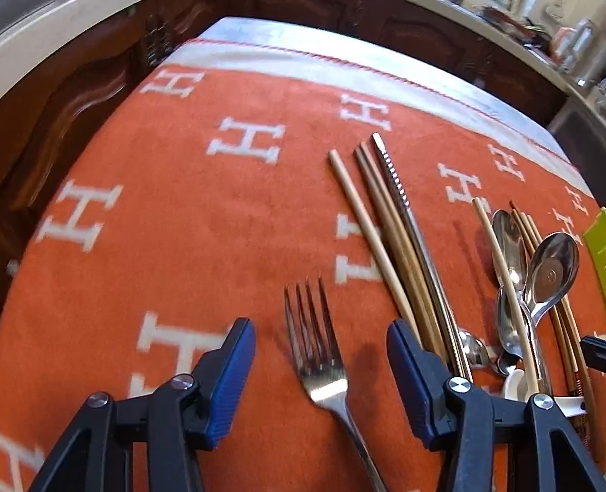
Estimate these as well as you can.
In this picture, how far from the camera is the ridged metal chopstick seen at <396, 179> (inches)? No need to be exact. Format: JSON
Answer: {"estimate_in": 7}
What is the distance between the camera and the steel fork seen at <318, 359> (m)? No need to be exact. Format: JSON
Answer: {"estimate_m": 0.12}
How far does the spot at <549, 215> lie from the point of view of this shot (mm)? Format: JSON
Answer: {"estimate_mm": 240}
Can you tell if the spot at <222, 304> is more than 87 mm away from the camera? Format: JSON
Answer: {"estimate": true}
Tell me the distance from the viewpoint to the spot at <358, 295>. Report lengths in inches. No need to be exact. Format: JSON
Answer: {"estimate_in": 6}
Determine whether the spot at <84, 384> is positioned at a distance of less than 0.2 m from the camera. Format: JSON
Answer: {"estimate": true}
